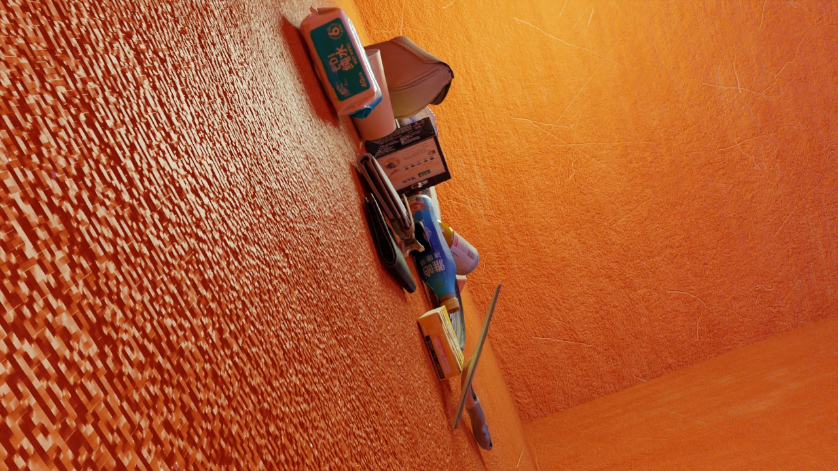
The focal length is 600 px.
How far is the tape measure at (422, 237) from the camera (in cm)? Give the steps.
Opposite edges: (419, 221), (425, 254)
Physical span ≈ 5.6 cm
Span in pixels = √((425 - 419)² + (254 - 221)²) = 34 px
Distance = focal length · physical span / span in pixels = 600 · 5.6 / 34 = 98.8 cm
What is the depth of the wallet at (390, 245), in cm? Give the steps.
Opposite edges: (365, 197), (409, 292)
Physical span ≈ 12.9 cm
Span in pixels = √((409 - 365)² + (292 - 197)²) = 105 px
Distance = focal length · physical span / span in pixels = 600 · 12.9 / 105 = 73.7 cm
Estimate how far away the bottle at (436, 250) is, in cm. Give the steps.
Opposite edges: (411, 195), (451, 313)
Physical span ≈ 21.8 cm
Span in pixels = √((451 - 411)² + (313 - 195)²) = 125 px
Distance = focal length · physical span / span in pixels = 600 · 21.8 / 125 = 104.6 cm
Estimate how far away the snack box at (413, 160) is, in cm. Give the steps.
Opposite edges: (366, 150), (433, 124)
Physical span ≈ 11.9 cm
Span in pixels = √((433 - 366)² + (150 - 124)²) = 72 px
Distance = focal length · physical span / span in pixels = 600 · 11.9 / 72 = 99.2 cm
